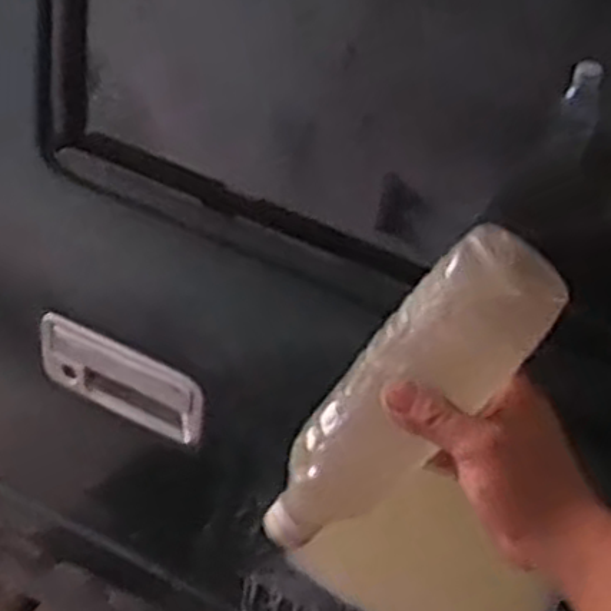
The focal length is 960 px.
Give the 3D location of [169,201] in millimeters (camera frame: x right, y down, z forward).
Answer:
(-100, -74, 709)

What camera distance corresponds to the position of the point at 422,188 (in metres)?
1.481

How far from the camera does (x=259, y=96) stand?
209.0 centimetres

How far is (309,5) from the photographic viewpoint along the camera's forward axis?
1.951m

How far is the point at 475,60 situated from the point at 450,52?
0.142 feet

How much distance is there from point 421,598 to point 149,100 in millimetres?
1499

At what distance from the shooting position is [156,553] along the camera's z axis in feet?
3.145

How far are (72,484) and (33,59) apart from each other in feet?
1.447

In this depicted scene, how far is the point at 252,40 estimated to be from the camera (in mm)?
2040

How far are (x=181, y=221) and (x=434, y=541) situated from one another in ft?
1.048

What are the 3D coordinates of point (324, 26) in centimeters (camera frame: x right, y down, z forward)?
(3.0, -52.9, 194.8)

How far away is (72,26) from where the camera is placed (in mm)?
689

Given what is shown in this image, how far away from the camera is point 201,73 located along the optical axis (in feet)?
6.748

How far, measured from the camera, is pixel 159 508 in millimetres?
903

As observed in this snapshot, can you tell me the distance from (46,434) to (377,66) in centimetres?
86.8

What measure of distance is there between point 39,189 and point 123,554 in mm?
433

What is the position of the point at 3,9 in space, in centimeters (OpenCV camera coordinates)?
(-21.4, -20.5, 69.1)

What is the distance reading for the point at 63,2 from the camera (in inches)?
26.68
